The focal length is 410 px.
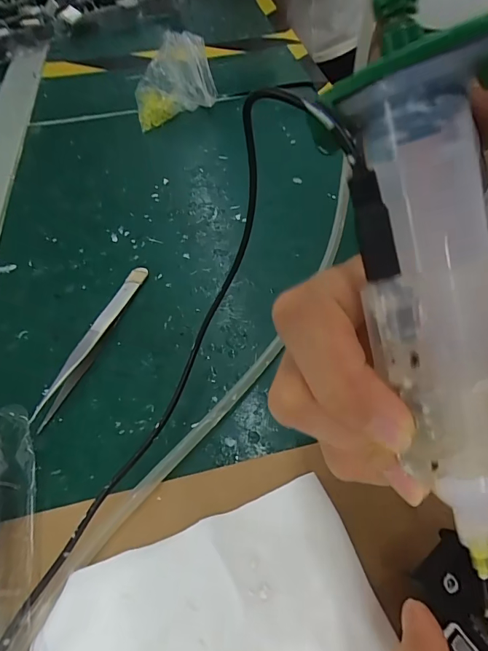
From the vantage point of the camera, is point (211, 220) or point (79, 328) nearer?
point (79, 328)

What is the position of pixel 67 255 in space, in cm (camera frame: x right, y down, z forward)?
(-12.3, -4.9, 28.5)

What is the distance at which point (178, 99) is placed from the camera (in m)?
0.38

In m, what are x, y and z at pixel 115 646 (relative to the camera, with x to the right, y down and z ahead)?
(-0.046, 0.115, 0.147)

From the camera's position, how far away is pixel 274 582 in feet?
0.51

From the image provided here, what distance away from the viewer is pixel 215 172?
1.084 feet

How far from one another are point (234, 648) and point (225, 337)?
140mm

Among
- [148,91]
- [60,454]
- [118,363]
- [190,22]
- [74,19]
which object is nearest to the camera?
[60,454]

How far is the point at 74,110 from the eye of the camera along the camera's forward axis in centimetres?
40.9

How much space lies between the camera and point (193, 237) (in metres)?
0.29

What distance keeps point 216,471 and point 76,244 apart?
7.56 inches

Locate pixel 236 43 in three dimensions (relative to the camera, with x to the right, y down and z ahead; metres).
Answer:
(-0.009, -0.342, 0.498)

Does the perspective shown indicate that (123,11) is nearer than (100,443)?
No

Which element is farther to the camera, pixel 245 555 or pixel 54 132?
pixel 54 132

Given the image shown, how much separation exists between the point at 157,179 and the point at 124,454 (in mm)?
223

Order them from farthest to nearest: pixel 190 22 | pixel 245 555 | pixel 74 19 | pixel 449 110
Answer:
pixel 190 22
pixel 74 19
pixel 245 555
pixel 449 110

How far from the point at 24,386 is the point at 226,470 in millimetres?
123

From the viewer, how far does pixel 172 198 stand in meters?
0.32

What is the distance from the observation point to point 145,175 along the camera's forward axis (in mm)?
336

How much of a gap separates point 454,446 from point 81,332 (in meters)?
0.21

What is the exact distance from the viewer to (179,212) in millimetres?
307

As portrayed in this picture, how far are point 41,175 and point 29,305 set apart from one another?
0.14 m

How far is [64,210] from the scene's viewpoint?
1.031 feet
